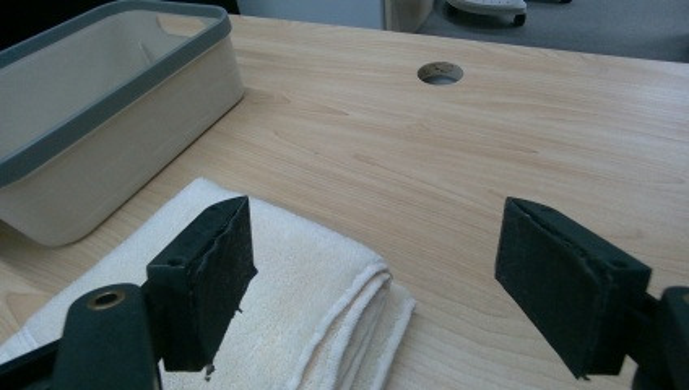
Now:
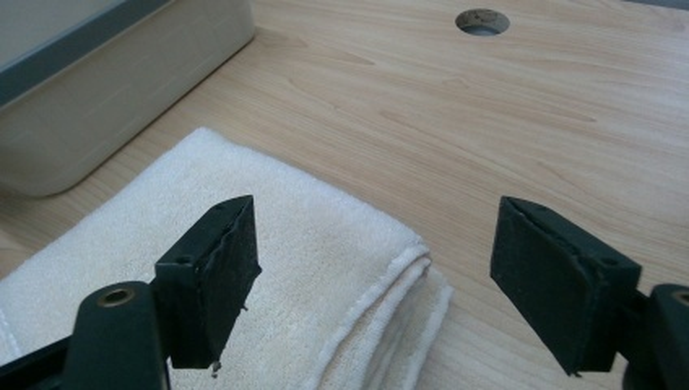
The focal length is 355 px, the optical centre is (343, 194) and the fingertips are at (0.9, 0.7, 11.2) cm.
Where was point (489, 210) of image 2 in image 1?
[449, 234]
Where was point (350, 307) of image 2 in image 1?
[323, 316]
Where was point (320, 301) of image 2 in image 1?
[300, 313]
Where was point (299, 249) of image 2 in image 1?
[282, 273]
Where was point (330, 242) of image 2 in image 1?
[307, 265]
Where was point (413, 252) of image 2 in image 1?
[373, 268]
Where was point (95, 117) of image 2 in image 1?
[107, 174]
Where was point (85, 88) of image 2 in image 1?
[100, 151]
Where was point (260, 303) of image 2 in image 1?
[251, 319]
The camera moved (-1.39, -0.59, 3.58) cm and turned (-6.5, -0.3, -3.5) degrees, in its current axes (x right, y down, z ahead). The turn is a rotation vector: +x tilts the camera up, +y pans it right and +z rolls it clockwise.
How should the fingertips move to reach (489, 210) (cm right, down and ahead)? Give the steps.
In image 1: (449, 234)
Lens distortion: small
Without the rotation = (449, 234) rotated by (6.5, 0.3, 3.5) degrees = (449, 200)
Shift in x = 449 - 489 = -40 px
Pixels from centre = 449 - 343 = 106 px
Depth = (focal length * move right - pixels from centre * move ahead) / shift = (355 * (-1.39) - 106 * 3.58) / (-40) = (-493.45 - 379.48) / (-40) = -872.93 / (-40) = 21.8 cm
Right of the camera = (x - centre x) * depth / focal length = (489 - 343) * 21.8 / 355 = 9.0 cm
Down from the camera = (y - centre y) * depth / focal length = (210 - 194) * 21.8 / 355 = 1.0 cm
From the fingertips = (right, down, depth) - fingertips = (9.0, 1.0, 21.8) - (0.9, 0.7, 11.2) = (8.1, 0.3, 10.6) cm
Would closing now pinch that exact spot? no
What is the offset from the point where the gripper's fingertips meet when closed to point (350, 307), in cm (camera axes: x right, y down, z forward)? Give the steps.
In image 1: (323, 316)
Lens distortion: small
Without the rotation = (323, 316) rotated by (6.5, 0.3, 3.5) degrees = (319, 271)
Shift in y = 271 - 307 = -36 px
Pixels from centre = 271 - 194 = 77 px
Depth = (focal length * move down - pixels from centre * move ahead) / shift = (355 * (-0.59) - 77 * 3.58) / (-36) = (-209.45 - 275.66) / (-36) = -485.11 / (-36) = 13.5 cm
Right of the camera = (x - centre x) * depth / focal length = (350 - 343) * 13.5 / 355 = 0.3 cm
Down from the camera = (y - centre y) * depth / focal length = (307 - 194) * 13.5 / 355 = 4.3 cm
From the fingertips = (right, down, depth) - fingertips = (0.3, 4.3, 13.5) - (0.9, 0.7, 11.2) = (-0.6, 3.6, 2.3) cm
Would closing now pinch that exact spot? no
